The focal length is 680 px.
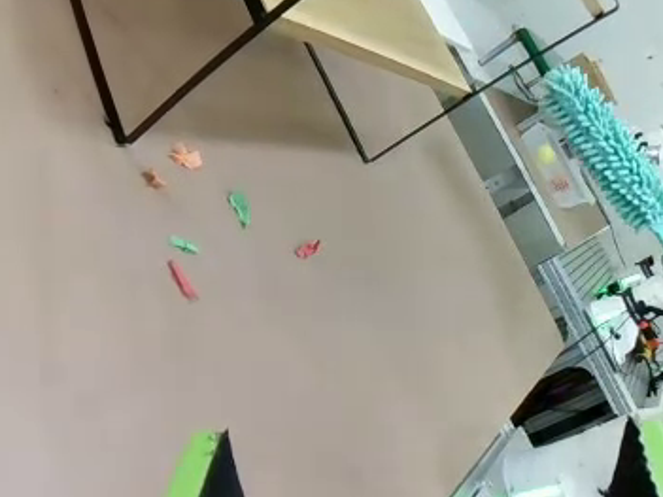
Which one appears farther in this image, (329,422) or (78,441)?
(329,422)

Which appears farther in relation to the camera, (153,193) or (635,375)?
(635,375)

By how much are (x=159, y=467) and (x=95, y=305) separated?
0.106m

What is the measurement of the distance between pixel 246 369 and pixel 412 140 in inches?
25.44

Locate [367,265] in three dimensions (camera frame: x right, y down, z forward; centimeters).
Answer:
(3.8, 1.8, 72.4)

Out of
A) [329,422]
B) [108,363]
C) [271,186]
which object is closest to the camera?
[108,363]

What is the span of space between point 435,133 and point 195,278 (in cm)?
77.0

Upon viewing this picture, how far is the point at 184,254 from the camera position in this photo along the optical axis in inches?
19.64

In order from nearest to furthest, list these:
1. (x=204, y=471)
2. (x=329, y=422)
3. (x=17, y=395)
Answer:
(x=204, y=471) < (x=17, y=395) < (x=329, y=422)

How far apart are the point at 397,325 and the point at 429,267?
0.544ft

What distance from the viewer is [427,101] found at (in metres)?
1.262

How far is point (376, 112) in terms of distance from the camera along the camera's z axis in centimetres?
99.0

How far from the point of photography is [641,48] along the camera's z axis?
3416mm

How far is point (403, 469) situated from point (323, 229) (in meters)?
0.249

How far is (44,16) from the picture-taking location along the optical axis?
499mm

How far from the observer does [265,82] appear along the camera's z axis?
29.46 inches

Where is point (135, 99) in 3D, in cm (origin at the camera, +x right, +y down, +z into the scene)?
(-16.5, -12.3, 54.4)

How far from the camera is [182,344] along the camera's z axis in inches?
17.66

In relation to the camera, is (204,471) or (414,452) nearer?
(204,471)

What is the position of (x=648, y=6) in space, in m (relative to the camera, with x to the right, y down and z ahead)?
(1.737, -1.380, 3.361)

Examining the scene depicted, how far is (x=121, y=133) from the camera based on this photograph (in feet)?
1.648

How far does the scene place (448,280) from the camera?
881mm

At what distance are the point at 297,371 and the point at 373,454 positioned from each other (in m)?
0.098
